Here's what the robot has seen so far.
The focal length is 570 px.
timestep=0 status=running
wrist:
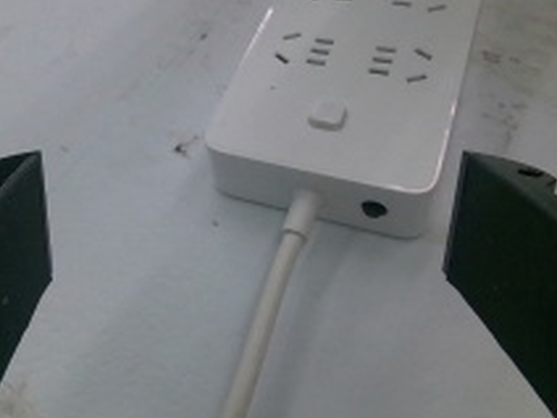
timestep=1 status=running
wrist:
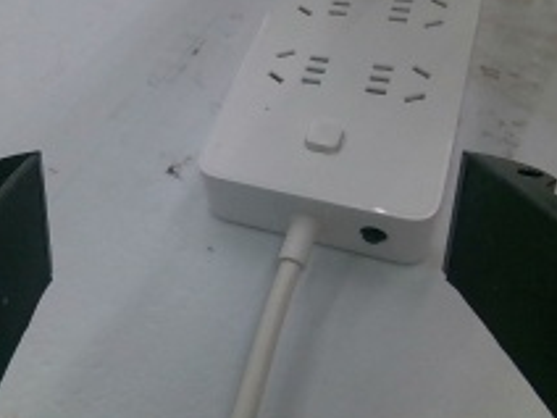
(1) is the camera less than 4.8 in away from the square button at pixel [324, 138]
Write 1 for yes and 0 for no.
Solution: 0
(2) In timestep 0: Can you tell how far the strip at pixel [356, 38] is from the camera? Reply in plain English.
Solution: Approximately 9.4 in.
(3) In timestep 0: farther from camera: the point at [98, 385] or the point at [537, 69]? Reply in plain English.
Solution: My answer is the point at [537, 69].
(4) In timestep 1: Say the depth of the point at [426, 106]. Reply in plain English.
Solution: It's 8.5 in away.
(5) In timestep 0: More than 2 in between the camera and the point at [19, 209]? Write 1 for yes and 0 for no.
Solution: 1
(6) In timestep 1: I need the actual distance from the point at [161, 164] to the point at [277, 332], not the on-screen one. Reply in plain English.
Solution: It's about 3.8 in.
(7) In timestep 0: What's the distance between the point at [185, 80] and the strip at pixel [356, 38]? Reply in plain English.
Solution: That's roughly 3.4 in.
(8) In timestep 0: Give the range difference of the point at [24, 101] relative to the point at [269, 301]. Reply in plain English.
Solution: The point at [24, 101] is 3.2 in farther back.
